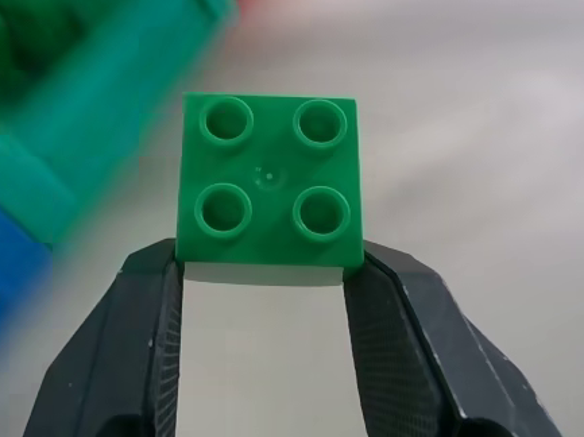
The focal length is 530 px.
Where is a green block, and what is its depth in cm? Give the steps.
Position in the image: (271, 161)
Endpoints: (180, 177), (358, 183)
Apparent size = sqrt((358 - 180)**2 + (183 - 177)**2) = 178 px
True size ~ 3.1 cm
Depth = focal length * true size / apparent size = 530 * 3.1 / 178 = 9.2 cm
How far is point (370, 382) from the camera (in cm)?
8.3
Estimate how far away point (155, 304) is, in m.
0.075
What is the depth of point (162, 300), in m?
0.077
